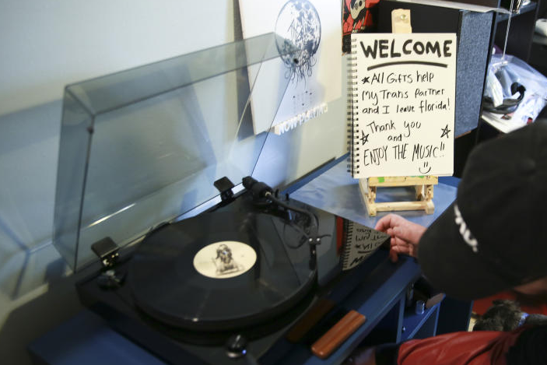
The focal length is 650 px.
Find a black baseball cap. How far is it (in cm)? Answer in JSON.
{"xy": [531, 211], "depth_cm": 67.2}
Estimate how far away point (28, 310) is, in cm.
91.4
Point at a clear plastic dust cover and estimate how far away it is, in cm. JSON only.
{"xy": [163, 141], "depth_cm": 93.0}
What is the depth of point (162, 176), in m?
0.964
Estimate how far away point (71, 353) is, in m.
0.862
